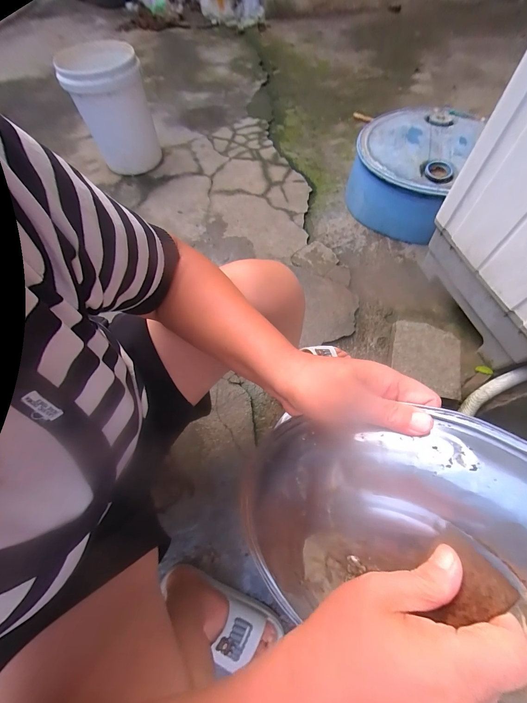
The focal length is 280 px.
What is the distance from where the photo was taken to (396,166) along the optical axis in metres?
0.987

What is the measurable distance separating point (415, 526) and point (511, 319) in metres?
0.723

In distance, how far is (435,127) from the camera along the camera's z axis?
1.058 metres

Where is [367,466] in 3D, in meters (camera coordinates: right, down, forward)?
(0.087, 0.096, 0.232)

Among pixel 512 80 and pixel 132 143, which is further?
pixel 132 143

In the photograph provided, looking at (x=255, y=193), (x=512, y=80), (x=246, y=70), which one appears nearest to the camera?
(x=512, y=80)

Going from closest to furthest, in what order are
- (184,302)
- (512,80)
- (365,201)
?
1. (184,302)
2. (512,80)
3. (365,201)

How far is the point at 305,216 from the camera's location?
3.869ft

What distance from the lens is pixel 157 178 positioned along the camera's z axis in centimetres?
129.5

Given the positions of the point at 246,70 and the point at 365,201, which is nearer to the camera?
the point at 365,201

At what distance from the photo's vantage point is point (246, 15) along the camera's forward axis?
170.8 cm

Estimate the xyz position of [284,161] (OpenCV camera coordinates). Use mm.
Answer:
(96, -886, 1295)

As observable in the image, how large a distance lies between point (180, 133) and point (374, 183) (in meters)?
0.987

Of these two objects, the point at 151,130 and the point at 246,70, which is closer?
the point at 151,130

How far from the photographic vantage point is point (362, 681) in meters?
0.153

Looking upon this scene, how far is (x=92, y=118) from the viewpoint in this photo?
1066 mm

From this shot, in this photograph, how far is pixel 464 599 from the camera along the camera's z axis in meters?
0.176

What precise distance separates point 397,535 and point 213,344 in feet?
0.786

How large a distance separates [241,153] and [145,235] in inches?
53.81

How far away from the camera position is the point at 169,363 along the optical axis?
435mm

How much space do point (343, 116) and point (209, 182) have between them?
3.412 feet

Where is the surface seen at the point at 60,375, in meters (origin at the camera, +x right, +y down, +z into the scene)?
(-0.152, 0.018, 0.207)

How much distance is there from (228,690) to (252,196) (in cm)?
138.3
